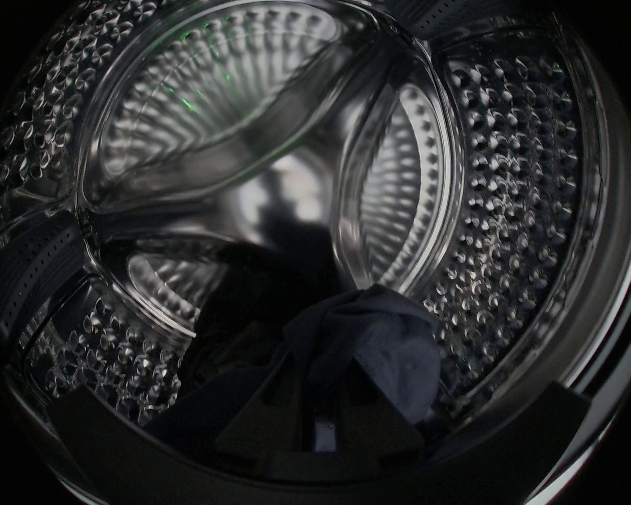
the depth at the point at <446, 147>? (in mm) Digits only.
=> 183
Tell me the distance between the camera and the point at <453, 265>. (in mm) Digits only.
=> 224
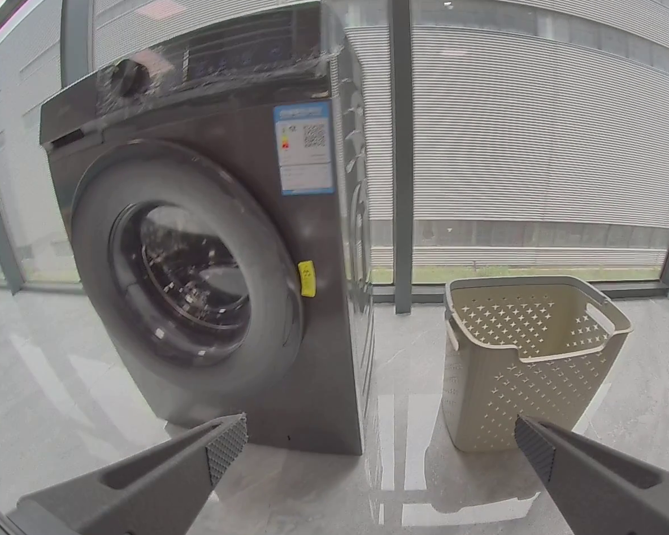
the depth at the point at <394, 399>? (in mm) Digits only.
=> 770
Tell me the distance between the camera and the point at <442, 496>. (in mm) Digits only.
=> 493
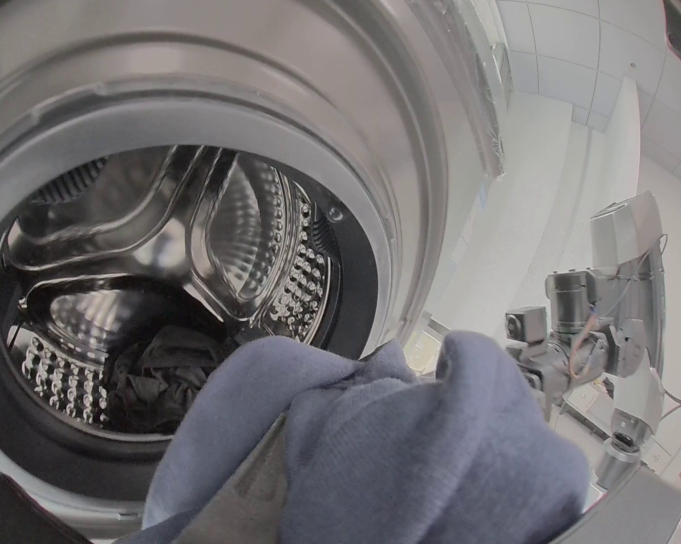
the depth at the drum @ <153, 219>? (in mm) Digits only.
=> 257
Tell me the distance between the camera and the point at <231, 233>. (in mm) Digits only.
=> 383
